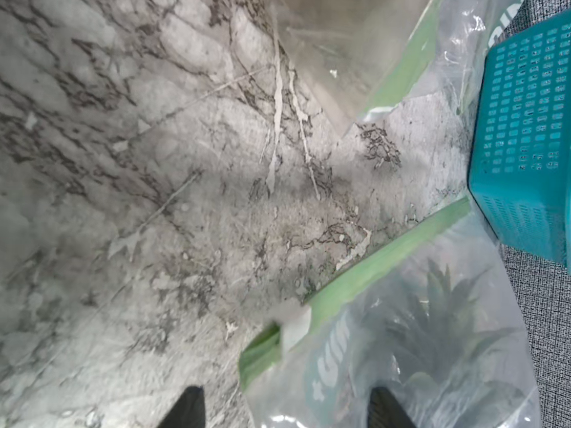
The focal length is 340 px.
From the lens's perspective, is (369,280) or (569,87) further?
(569,87)

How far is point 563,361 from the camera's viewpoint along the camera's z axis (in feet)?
2.17

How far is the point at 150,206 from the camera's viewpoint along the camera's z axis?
11.9 centimetres

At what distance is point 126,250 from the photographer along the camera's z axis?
114mm

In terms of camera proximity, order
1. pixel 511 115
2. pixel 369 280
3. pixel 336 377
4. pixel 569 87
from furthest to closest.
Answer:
pixel 511 115 > pixel 569 87 > pixel 369 280 > pixel 336 377

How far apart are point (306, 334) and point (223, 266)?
0.248 ft

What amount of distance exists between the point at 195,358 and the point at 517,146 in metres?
0.41

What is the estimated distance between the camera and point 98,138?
10.4 cm

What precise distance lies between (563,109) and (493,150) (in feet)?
0.24

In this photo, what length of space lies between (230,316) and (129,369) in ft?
0.15

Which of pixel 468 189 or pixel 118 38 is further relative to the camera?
pixel 468 189

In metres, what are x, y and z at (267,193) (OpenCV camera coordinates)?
(-0.008, -0.009, 0.163)

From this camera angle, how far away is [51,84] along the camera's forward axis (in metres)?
0.09

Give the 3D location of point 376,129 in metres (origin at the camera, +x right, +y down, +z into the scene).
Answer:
(0.064, -0.055, 0.240)

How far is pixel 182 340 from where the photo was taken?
0.438 feet

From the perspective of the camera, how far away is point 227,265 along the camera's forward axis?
0.15 metres

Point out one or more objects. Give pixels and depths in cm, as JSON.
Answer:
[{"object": "white slider", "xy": [294, 332], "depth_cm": 18.7}]

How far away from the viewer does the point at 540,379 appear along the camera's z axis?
0.68m
